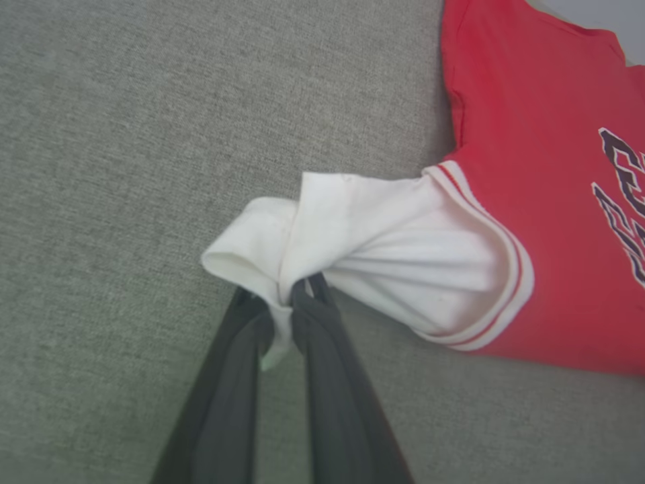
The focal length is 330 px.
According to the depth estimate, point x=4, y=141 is 11 cm from the camera.
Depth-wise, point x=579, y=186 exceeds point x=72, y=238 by 8 cm.
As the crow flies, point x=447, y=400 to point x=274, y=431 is 7 cm.
